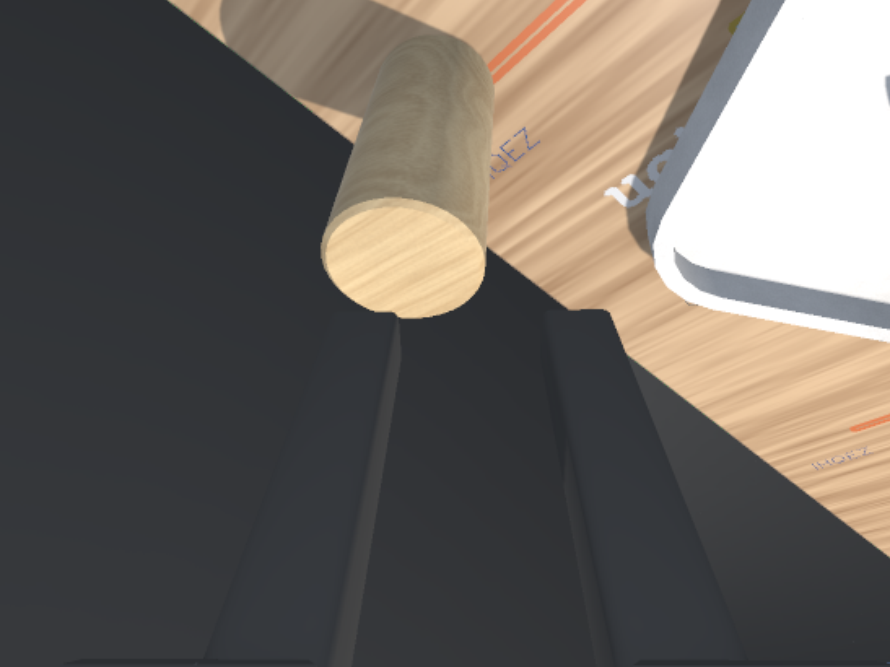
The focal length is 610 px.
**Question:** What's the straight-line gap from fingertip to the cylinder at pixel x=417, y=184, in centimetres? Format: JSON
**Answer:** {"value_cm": 3.8}

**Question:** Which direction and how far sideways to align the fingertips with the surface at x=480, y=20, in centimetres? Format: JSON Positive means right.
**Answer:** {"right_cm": 0.3}

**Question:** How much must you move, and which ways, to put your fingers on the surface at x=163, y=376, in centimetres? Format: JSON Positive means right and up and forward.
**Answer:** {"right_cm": -23.6, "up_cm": -23.3, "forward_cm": 29.0}

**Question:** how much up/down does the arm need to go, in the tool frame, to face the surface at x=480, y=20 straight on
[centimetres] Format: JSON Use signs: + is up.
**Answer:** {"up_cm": 4.2}

